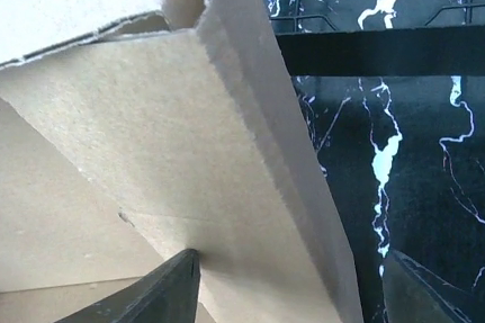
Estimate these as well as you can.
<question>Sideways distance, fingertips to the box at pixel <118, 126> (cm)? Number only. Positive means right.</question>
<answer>-3.9</answer>
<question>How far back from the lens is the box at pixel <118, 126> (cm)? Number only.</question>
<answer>10.2</answer>
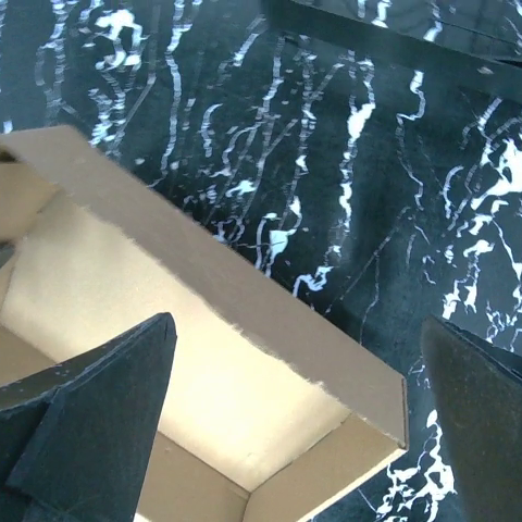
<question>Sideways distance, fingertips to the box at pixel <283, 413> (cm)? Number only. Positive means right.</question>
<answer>-1.1</answer>
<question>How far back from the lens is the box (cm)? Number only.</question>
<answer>31.6</answer>
